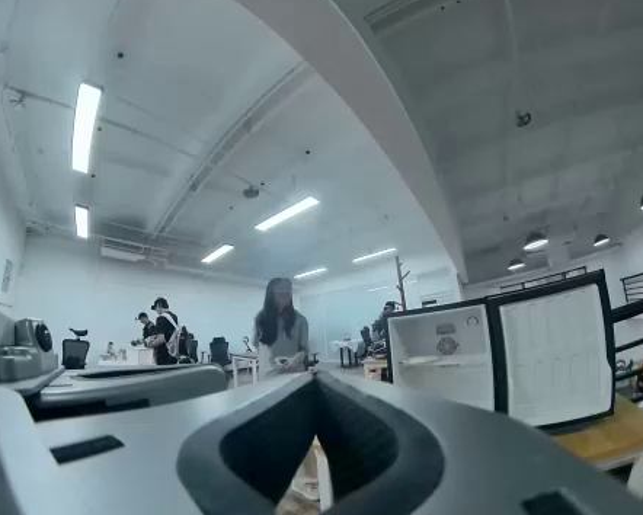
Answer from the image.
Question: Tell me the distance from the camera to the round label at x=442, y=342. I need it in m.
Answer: ~0.85 m

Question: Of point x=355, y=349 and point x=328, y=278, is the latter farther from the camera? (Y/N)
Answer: Y

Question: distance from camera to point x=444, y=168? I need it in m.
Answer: ~3.32 m

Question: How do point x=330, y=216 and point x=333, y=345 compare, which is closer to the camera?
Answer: point x=330, y=216

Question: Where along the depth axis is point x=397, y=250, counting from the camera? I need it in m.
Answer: ~5.76 m

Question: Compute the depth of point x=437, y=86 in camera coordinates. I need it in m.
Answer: ~1.99 m

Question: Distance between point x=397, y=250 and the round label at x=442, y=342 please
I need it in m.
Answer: ~5.17 m

